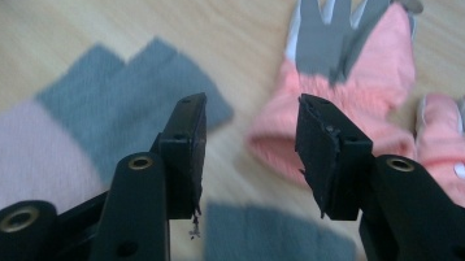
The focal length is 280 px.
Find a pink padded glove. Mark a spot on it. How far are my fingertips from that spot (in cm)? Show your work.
Where the fingertips would meet: at (246, 121), depth ≈ 11.2 cm
Pink padded glove: at (347, 64), depth ≈ 21.1 cm
Forward = object depth - fingertip depth = 21.1 - 11.2 = 9.9 cm
Right of the fingertips ≈ 8.4 cm
Down from the fingertips ≈ -3.7 cm
Total distance = √(forward² + right² + down²) = √(9.9² + 8.4² + (-3.7)²) = 13.5 cm
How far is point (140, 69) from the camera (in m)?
0.214
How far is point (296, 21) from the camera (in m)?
0.251
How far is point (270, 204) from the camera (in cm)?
18.4
